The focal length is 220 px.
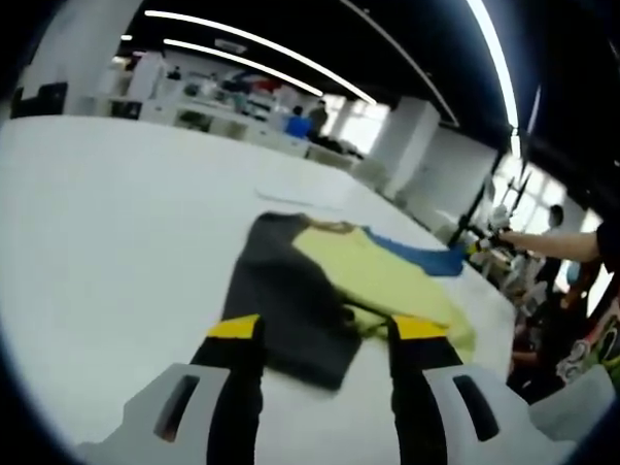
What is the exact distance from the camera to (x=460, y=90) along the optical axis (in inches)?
98.64

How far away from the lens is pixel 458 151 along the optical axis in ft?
12.347

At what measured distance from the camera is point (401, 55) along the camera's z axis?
7.416ft

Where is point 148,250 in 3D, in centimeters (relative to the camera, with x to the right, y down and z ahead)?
(-18.1, 2.1, 19.5)

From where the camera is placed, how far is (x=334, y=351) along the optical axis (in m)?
0.179

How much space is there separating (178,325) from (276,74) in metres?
6.680

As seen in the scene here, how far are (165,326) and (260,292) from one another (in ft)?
0.349

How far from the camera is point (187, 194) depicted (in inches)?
13.07

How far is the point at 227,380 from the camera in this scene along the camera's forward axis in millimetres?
59

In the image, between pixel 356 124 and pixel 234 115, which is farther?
pixel 356 124

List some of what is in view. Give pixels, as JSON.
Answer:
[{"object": "white table", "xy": [109, 253]}]

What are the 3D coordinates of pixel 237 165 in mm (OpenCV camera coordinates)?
(-209, -189, 581)

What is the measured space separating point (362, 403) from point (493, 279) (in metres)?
2.426

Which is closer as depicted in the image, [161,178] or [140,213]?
[140,213]

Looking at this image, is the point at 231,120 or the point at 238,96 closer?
the point at 231,120

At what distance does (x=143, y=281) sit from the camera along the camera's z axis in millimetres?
160

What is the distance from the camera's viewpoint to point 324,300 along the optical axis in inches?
8.71

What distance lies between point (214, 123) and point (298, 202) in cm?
438.7
